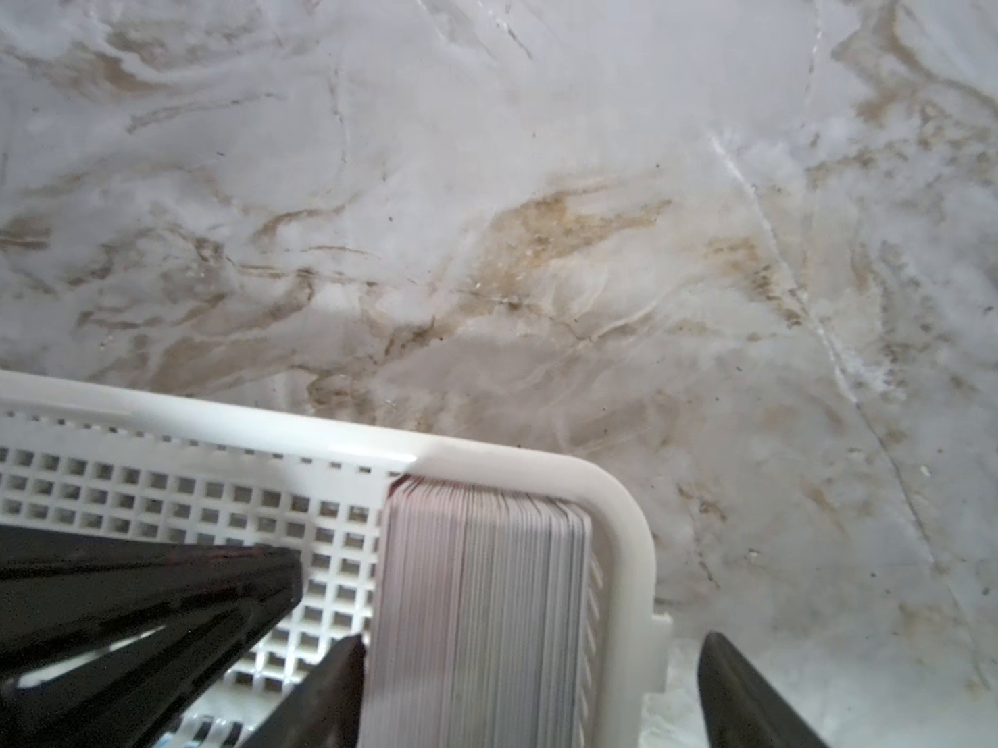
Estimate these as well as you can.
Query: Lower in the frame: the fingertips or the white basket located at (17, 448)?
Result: In the frame, the fingertips appear lower than the white basket located at (17, 448).
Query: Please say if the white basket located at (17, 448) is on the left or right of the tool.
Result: left
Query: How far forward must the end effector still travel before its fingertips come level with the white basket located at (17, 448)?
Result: Roughly 6.5 centimetres ahead of the tips.
